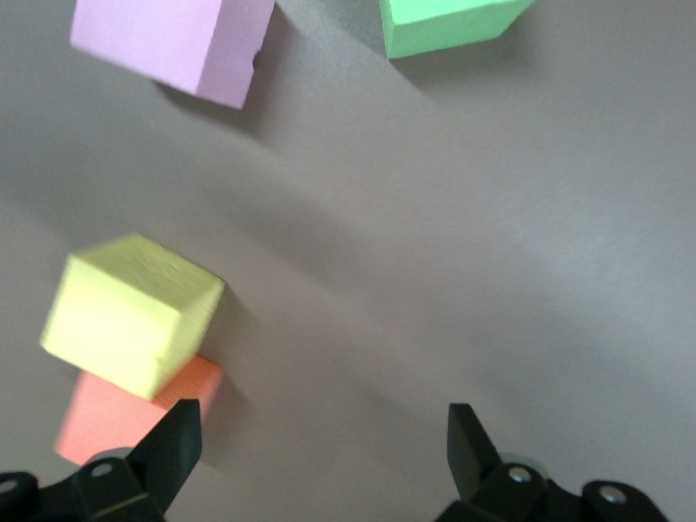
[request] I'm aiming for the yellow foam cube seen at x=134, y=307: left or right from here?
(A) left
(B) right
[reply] (A) left
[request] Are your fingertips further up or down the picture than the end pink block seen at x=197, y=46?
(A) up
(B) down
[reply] (B) down
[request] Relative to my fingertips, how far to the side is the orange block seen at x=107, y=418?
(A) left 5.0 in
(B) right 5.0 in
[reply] (A) left 5.0 in
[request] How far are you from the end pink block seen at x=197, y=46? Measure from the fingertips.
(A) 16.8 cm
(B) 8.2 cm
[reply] (A) 16.8 cm
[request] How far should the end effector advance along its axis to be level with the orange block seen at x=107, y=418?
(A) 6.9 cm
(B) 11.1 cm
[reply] (A) 6.9 cm
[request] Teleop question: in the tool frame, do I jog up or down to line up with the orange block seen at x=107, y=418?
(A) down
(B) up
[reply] (A) down
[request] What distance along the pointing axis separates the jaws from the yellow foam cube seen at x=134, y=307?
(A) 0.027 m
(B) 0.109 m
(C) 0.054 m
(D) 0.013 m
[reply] (C) 0.054 m
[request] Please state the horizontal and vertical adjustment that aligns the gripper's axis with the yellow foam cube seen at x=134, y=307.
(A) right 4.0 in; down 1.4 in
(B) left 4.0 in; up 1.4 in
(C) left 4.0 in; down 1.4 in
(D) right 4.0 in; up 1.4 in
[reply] (B) left 4.0 in; up 1.4 in
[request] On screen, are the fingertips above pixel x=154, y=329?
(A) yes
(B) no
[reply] (B) no
